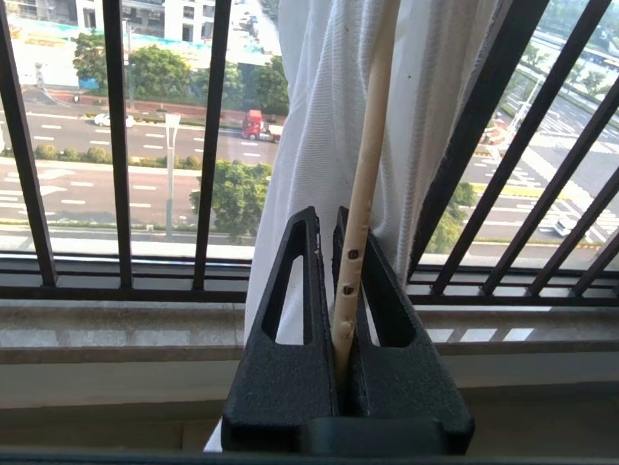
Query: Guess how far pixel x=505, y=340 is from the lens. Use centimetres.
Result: 97.4
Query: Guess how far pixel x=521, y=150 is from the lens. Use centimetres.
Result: 79.0
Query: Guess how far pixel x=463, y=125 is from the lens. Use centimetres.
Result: 74.8
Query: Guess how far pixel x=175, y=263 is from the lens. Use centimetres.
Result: 82.8
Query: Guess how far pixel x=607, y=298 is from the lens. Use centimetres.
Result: 109.3
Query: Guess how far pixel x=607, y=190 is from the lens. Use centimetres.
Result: 88.9
